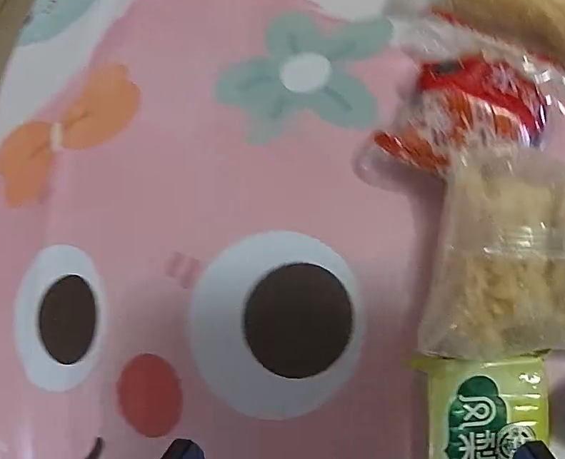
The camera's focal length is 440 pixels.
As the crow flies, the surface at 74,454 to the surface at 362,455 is 13.5 centimeters.
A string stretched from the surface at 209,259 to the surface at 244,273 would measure 1.6 centimeters.
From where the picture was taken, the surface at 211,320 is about 16.5 centimeters away.
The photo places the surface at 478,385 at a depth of 11.4 centimeters.
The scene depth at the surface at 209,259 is 17.1 centimeters.
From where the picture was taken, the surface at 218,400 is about 15.6 centimeters away.
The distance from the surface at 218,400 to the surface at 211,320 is 3.0 centimeters.
